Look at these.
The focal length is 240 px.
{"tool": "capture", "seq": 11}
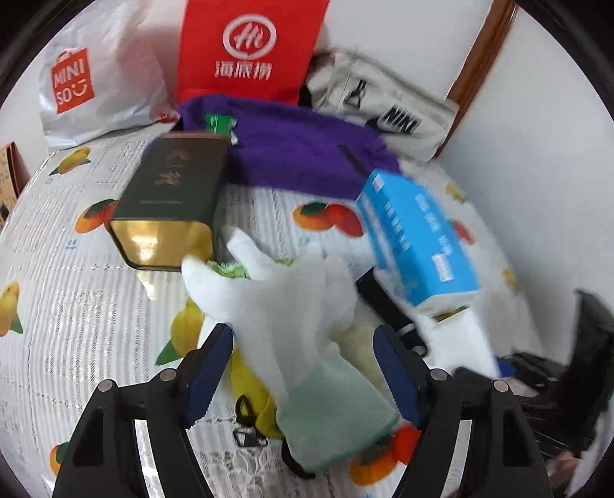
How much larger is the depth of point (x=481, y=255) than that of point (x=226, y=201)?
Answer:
10.4 cm.
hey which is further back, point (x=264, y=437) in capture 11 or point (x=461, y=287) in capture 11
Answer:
Point (x=461, y=287) in capture 11.
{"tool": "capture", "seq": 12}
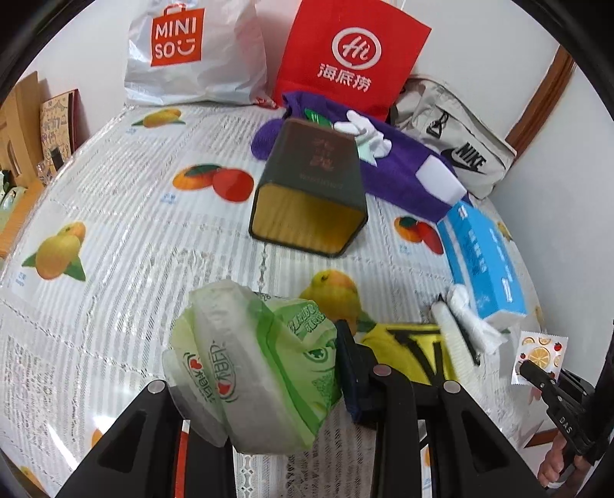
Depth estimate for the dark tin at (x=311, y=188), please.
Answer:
15.0 cm.
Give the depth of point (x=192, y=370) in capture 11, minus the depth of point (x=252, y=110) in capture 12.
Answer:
-24.9 cm.
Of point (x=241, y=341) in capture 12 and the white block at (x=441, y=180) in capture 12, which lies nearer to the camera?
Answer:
Point (x=241, y=341) in capture 12.
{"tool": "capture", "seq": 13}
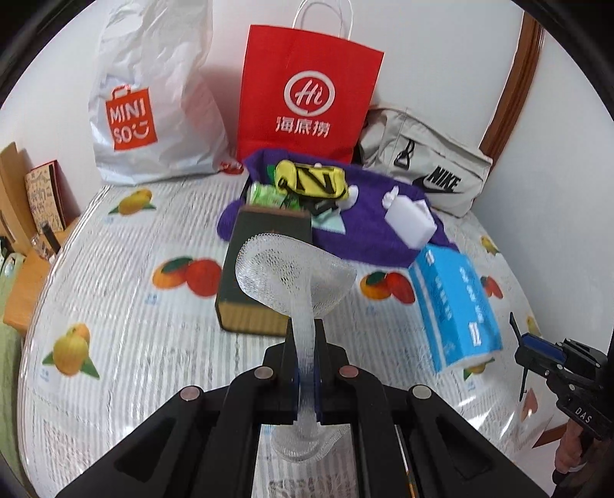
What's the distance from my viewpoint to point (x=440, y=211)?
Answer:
48.3 cm.
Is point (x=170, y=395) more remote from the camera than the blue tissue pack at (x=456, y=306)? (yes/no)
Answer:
No.
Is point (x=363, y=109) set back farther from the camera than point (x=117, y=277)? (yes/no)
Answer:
Yes.
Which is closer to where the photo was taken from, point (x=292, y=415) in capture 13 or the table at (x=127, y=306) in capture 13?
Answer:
Point (x=292, y=415) in capture 13.
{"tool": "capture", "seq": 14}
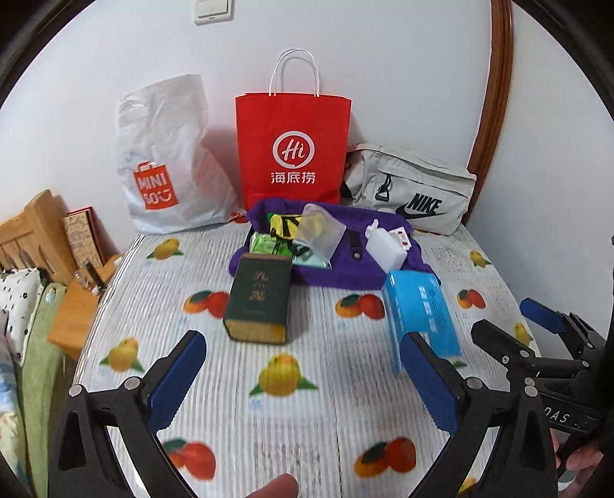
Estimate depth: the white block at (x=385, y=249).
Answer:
41.3 cm.
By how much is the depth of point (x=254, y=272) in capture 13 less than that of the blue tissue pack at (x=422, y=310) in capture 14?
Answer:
19.7 cm.
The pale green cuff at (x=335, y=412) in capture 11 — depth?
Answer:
11.5 cm.
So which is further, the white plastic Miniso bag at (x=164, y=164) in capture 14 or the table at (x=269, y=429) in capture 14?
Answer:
The white plastic Miniso bag.
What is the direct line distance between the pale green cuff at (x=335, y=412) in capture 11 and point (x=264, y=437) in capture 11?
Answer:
5.5 cm.
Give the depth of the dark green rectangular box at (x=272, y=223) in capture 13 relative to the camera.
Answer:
22.9 cm.
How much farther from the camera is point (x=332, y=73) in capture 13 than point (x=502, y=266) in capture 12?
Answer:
9.1 cm.
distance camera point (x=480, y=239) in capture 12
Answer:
21.6 cm.
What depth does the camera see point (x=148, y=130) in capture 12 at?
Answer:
23.1 cm.
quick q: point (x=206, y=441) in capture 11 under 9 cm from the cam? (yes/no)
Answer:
No.
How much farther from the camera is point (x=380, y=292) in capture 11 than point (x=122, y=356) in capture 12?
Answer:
7.8 cm.
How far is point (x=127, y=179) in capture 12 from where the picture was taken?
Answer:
18.3 cm.
